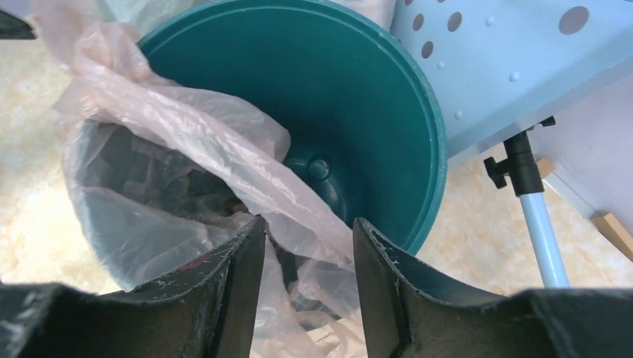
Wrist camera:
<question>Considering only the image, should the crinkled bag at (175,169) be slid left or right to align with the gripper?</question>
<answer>right</answer>
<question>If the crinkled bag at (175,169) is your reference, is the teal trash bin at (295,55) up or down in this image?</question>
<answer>up</answer>
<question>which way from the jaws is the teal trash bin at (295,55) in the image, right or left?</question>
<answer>left</answer>
